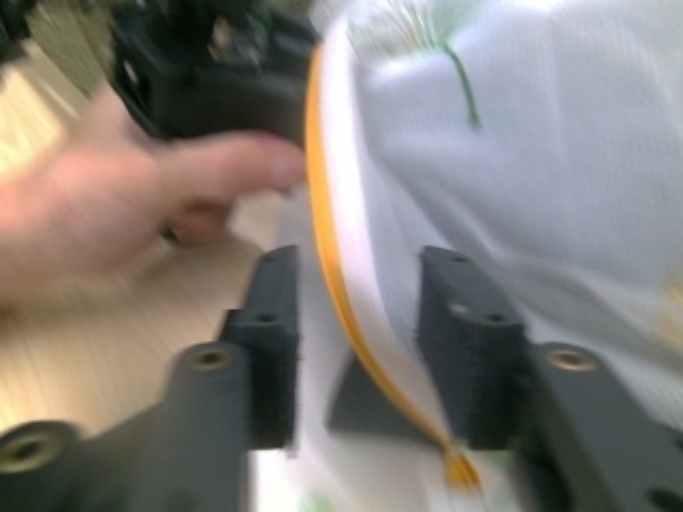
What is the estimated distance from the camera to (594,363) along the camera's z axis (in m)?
0.07

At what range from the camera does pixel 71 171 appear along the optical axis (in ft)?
0.54

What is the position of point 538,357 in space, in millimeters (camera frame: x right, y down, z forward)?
(28, 14, 67)

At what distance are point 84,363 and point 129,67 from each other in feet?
0.47

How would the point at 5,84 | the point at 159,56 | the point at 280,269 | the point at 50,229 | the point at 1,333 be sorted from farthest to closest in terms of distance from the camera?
the point at 5,84 → the point at 1,333 → the point at 50,229 → the point at 159,56 → the point at 280,269

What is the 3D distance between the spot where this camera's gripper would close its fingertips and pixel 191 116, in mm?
81

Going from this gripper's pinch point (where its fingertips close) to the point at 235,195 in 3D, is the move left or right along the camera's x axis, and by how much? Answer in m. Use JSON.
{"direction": "left", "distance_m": 0.040}

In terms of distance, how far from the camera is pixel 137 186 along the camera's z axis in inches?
6.29

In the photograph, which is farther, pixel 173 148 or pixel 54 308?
pixel 54 308

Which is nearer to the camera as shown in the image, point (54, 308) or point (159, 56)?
point (159, 56)

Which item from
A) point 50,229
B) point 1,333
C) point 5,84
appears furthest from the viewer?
point 5,84

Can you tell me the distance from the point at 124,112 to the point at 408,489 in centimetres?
17.3

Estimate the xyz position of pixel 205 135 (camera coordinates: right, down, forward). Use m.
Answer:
(-0.046, -0.041, 0.154)

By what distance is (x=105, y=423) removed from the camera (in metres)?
0.20

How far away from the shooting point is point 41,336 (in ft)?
0.74

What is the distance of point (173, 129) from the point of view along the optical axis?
0.15 meters

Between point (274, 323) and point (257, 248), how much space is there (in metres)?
0.18

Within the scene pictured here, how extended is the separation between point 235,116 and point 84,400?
148 millimetres

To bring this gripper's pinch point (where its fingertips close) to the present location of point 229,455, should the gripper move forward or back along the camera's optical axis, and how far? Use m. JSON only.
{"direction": "back", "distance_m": 0.062}

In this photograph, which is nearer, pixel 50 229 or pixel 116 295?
pixel 50 229

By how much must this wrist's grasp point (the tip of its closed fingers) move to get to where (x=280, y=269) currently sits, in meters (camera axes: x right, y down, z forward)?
(-0.016, -0.004, -0.020)

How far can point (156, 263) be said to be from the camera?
9.75 inches

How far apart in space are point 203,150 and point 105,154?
0.04 metres

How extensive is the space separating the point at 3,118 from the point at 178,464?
435 mm

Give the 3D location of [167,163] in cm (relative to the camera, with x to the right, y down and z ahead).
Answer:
(-5.9, -3.2, 15.5)

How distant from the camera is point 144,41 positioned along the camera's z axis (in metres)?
0.14

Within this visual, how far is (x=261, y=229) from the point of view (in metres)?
0.25
